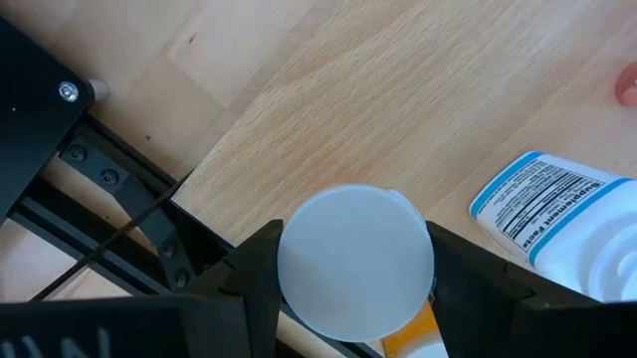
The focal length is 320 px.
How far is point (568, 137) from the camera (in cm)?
17.1
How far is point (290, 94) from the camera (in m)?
0.157
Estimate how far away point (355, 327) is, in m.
0.089
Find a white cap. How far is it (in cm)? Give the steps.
Pixel: (356, 250)
Endpoints: (278, 263), (433, 263)
Size in pixels = 433 - 278 = 155 px
Actual size ≈ 4.3 cm
Distance = focal length × actual size / size in pixels = 320 × 4.3 / 155 = 8.9 cm
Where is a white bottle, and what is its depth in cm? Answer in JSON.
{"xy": [553, 208], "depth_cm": 12.9}
